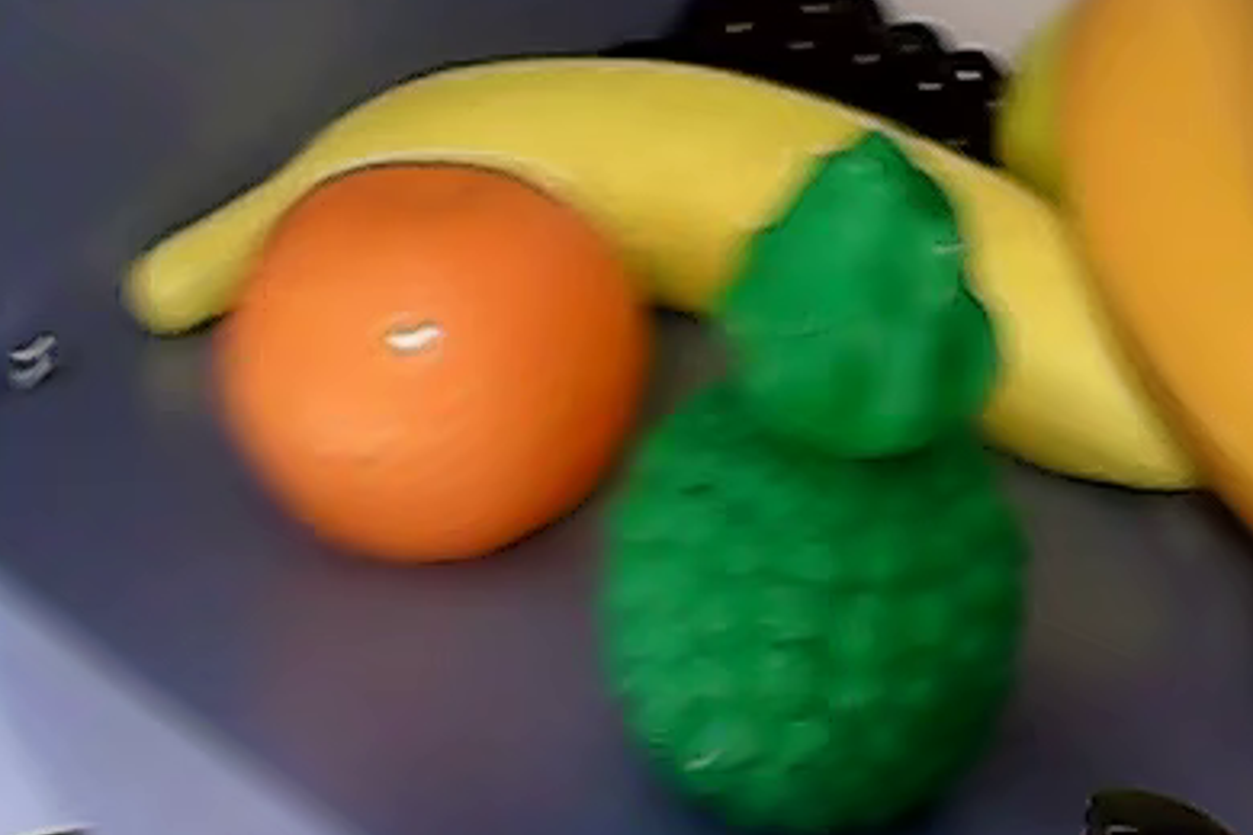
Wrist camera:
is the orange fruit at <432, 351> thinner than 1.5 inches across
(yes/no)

No

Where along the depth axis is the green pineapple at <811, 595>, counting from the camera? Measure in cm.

20.1 centimeters

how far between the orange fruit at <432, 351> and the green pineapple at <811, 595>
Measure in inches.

3.0 inches

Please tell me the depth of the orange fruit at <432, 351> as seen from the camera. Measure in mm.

253 millimeters

